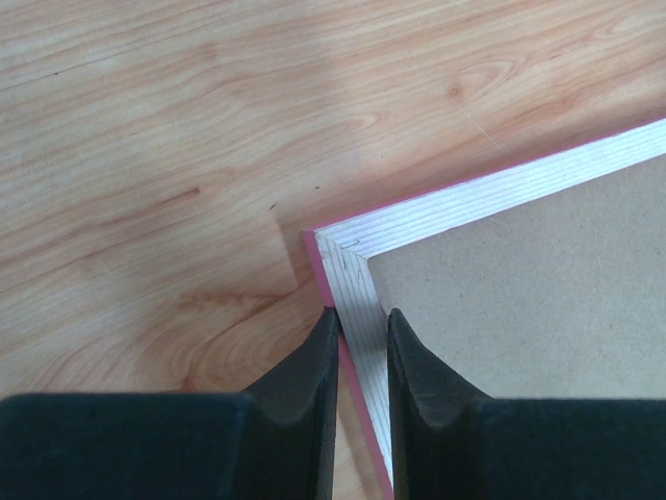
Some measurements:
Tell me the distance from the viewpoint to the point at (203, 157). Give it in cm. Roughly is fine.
15 centimeters

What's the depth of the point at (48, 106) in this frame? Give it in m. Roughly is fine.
0.13 meters

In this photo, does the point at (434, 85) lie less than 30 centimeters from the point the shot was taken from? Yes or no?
Yes

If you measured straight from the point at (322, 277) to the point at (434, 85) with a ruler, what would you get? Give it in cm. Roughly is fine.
8 centimeters

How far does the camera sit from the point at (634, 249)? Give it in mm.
186 millimeters

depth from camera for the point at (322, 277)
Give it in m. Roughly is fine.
0.15 meters

